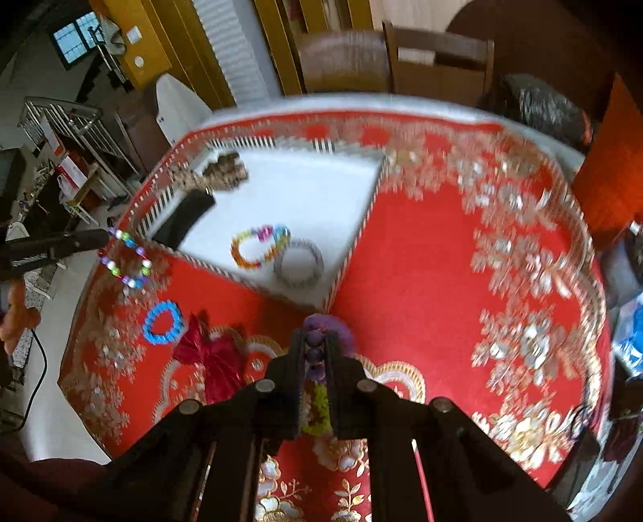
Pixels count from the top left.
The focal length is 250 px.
The nearer to the camera, of pixel (265, 281) and the red bow @ (215, 355), is the red bow @ (215, 355).
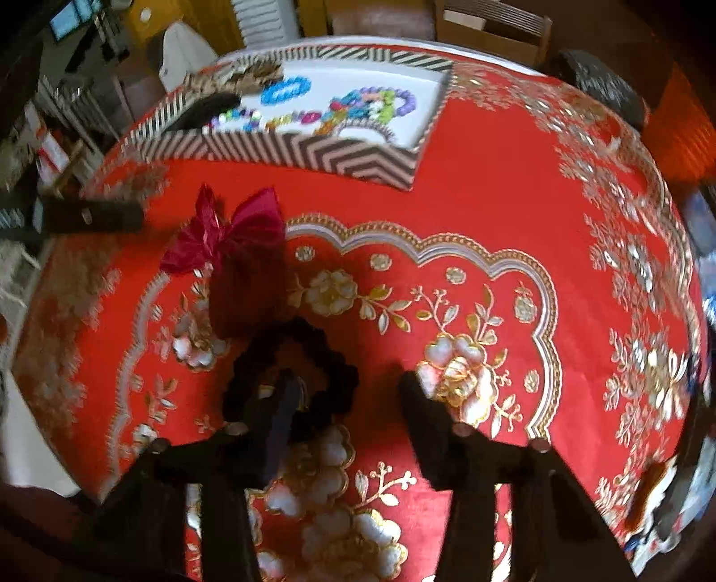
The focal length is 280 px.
The nearer to the camera, of the bow @ (228, 234) and pixel (220, 489), is pixel (220, 489).
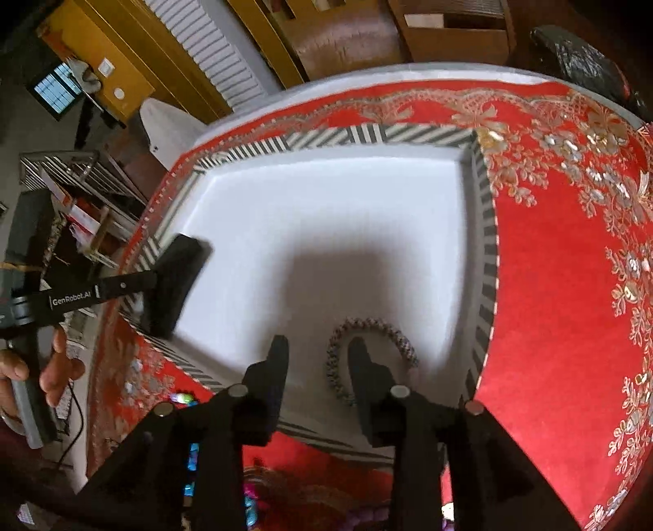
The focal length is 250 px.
The nearer to the camera, of pixel (424, 252) and pixel (346, 215), is pixel (424, 252).
